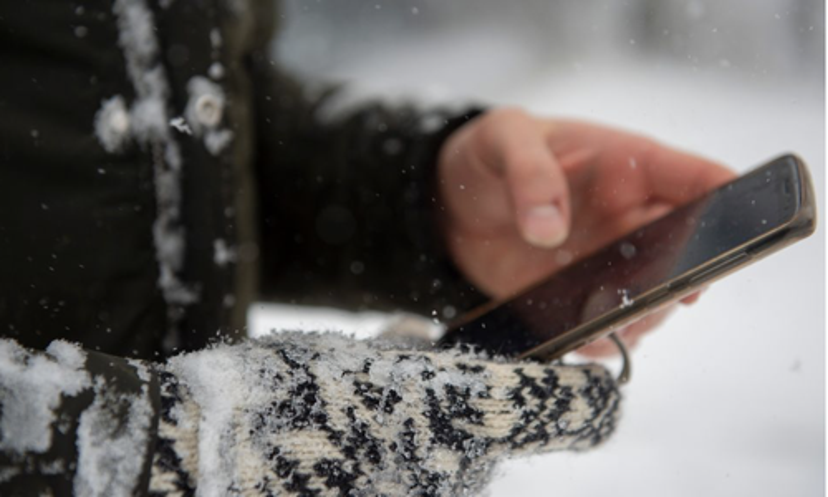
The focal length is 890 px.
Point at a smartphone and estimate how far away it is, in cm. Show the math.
Location: (648, 267)
Edges: (439, 343), (810, 188)
Apparent span = sqrt((810 - 439)^2 + (343 - 188)^2) = 402 px
Physical span ≈ 12.5 cm
Depth = focal length * physical span / apparent span = 890 * 12.5 / 402 = 27.7 cm
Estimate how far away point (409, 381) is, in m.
0.243
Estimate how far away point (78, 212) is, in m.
0.287
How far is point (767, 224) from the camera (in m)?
0.260
